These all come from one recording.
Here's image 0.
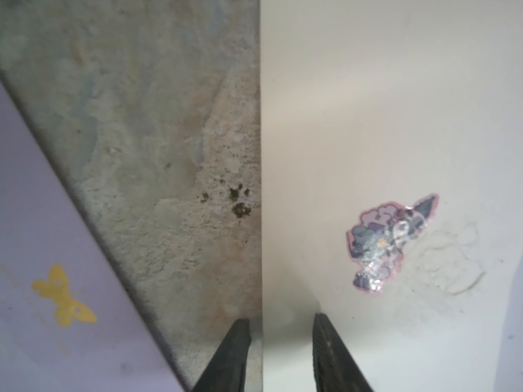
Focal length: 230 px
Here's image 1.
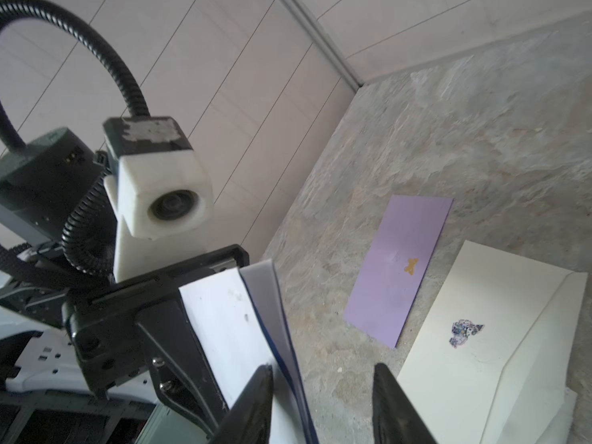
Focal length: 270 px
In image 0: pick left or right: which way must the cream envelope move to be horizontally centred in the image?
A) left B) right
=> A) left
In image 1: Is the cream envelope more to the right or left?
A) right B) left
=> A) right
